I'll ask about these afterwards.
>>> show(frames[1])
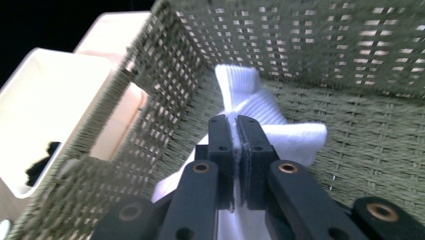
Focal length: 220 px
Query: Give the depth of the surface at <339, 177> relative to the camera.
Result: 18.7 centimetres
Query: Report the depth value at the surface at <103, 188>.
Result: 21.4 centimetres
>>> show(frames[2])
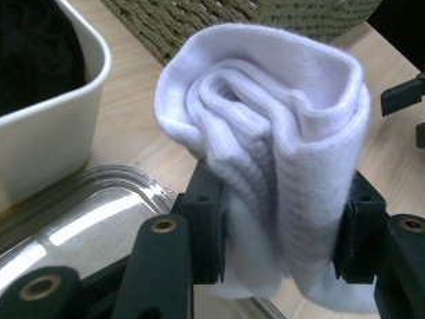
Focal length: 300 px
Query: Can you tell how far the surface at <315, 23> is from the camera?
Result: 26.8 centimetres
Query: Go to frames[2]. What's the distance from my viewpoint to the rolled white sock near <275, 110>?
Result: 7.4 centimetres
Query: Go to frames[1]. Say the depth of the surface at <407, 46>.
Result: 15.3 centimetres
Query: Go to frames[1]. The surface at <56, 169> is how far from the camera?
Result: 17.6 centimetres
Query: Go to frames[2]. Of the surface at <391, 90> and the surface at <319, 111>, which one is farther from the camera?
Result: the surface at <391, 90>
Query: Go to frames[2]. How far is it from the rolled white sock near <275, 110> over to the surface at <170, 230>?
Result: 3.8 centimetres
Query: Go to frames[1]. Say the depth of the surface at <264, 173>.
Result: 7.9 centimetres
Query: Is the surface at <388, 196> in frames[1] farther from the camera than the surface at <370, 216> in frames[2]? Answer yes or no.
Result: yes
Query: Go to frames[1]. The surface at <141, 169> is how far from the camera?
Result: 25.1 centimetres
